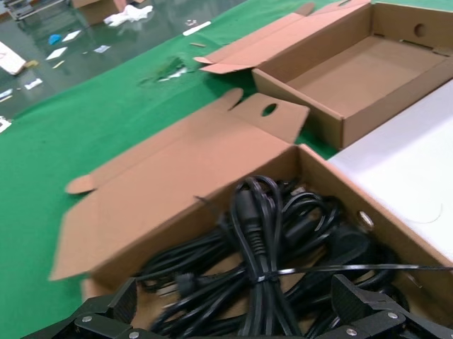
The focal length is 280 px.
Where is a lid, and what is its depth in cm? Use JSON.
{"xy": [225, 139], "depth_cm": 35.6}
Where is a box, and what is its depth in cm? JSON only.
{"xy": [357, 60], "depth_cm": 44.7}
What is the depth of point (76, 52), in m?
3.355
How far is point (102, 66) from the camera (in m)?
2.852
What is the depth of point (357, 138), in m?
0.331
